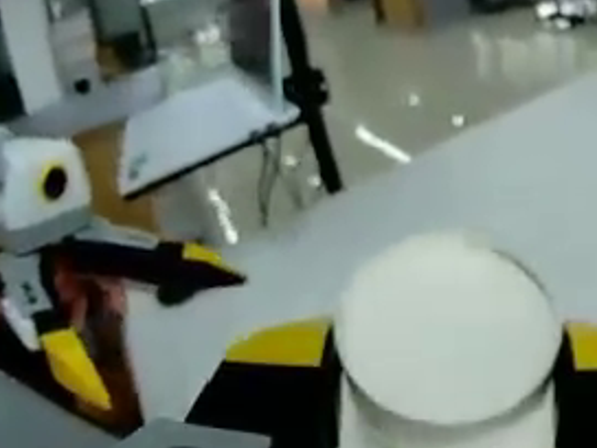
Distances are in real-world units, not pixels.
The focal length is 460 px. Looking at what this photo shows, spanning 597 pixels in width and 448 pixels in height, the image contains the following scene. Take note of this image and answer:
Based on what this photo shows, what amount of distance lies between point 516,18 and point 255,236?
16.889 feet

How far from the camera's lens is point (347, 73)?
4.253 metres

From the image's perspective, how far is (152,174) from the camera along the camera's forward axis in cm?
59.5

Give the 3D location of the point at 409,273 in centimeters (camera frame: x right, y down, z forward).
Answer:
(2.5, 1.2, 10.5)

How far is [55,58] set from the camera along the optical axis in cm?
529.4

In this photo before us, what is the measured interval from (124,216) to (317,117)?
1306 mm

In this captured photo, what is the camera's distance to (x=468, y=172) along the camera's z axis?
65.1cm

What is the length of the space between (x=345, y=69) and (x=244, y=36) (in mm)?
3934

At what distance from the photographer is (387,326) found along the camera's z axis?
9.7 cm

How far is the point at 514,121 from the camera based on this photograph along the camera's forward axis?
0.744 m

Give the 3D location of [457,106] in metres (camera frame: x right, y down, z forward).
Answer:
(1.095, -0.809, 3.018)

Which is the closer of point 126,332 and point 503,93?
point 126,332

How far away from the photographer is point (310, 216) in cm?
68.2

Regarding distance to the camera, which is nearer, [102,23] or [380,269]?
[380,269]

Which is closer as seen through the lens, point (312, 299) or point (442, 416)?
point (442, 416)

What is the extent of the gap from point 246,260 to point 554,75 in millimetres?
3278

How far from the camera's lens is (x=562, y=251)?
0.449 meters

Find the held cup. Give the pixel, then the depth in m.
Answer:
(446, 352), 0.093 m
